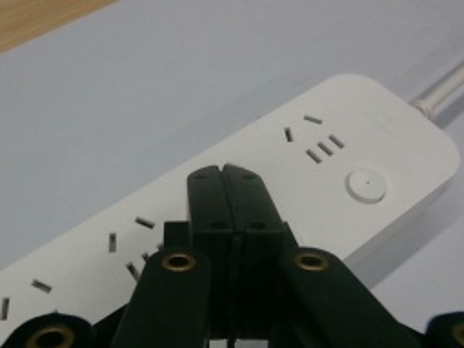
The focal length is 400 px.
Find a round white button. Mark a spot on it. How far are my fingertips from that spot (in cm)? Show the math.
Where the fingertips would meet: pixel (210, 201), depth ≈ 10.8 cm
Round white button: pixel (364, 183), depth ≈ 15.1 cm
Ahead = object depth − fingertip depth = 15.1 − 10.8 = 4.3 cm
Right of the fingertips ≈ 6.1 cm
Down from the fingertips ≈ -0.9 cm
Total distance = √(ahead² + right² + down²) = √(4.3² + 6.1² + (-0.9)²) = 7.5 cm
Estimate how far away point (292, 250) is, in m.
0.08
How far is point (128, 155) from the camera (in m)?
0.20
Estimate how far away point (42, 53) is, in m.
0.24
